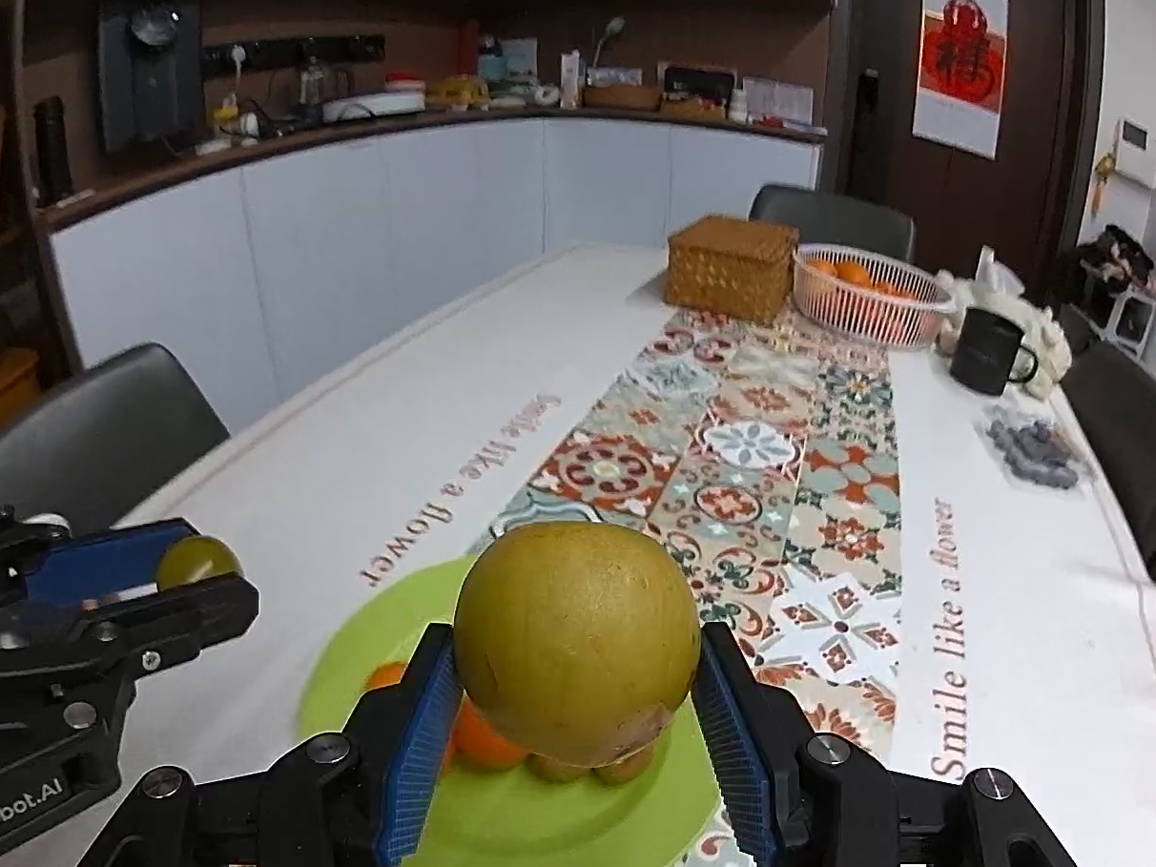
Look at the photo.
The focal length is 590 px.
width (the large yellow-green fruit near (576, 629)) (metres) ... 0.05
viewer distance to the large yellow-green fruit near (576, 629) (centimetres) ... 10
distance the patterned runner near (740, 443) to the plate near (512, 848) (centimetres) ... 38
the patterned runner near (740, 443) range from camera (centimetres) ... 51
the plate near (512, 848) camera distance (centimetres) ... 23
